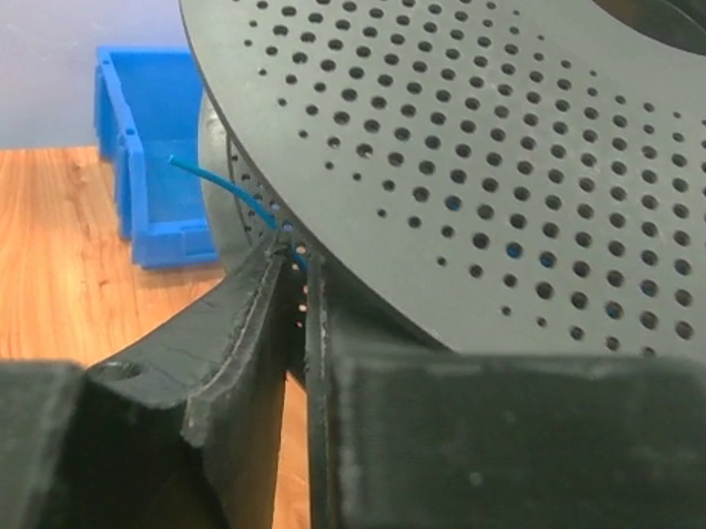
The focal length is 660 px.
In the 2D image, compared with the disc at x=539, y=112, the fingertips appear lower.
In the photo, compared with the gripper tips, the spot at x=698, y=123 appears higher.
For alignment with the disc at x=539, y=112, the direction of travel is right.
